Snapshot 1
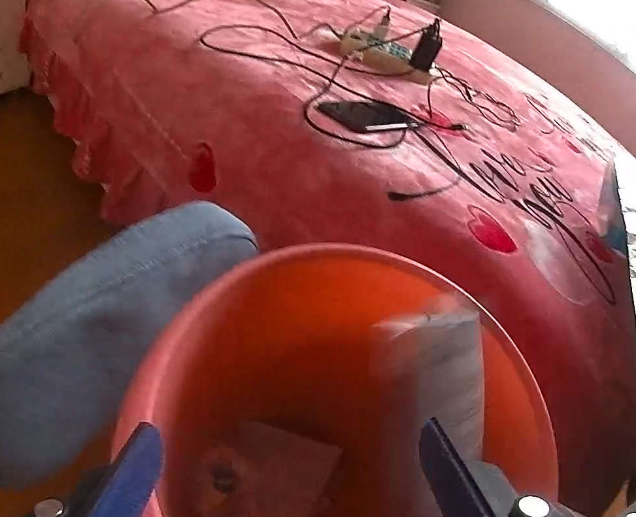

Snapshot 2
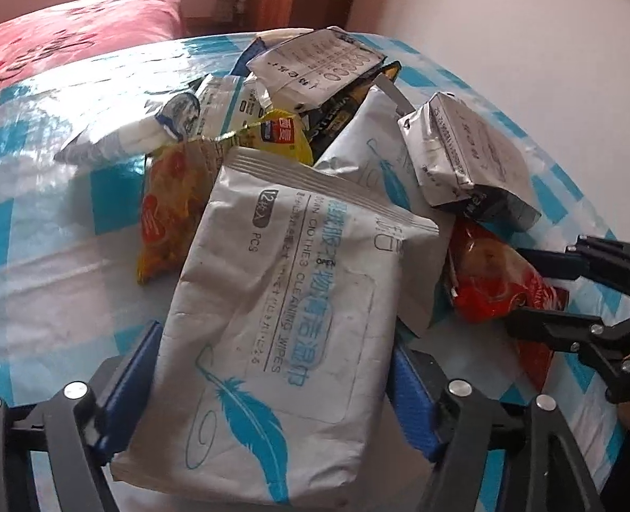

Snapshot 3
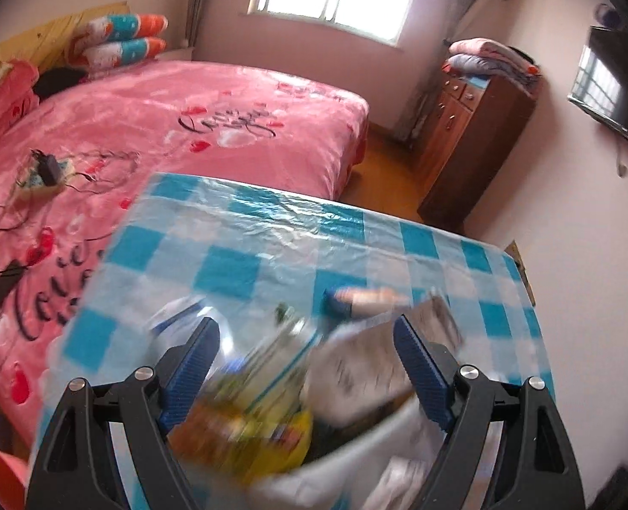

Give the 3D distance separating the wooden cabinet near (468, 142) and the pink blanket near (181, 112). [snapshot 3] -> 51.4 in.
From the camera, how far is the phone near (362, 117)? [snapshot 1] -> 16.9 in.
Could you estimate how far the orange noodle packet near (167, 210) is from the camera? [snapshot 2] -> 5.0 in.
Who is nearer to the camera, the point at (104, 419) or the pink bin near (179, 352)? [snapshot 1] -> The pink bin near (179, 352).
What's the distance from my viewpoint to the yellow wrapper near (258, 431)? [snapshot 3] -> 5.0 in.
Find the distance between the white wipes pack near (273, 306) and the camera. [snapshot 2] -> 3.9 in.
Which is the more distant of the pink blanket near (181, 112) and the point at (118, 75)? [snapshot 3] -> The point at (118, 75).
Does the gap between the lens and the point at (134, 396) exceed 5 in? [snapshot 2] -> No.
